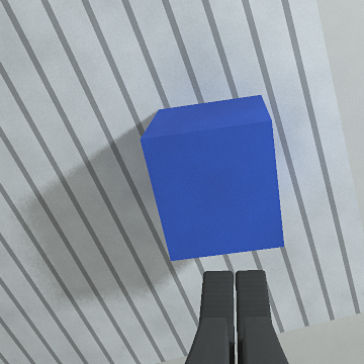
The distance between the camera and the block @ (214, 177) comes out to 7 inches.
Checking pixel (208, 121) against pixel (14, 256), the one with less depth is pixel (208, 121).
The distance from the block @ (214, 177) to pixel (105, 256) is 5 inches.
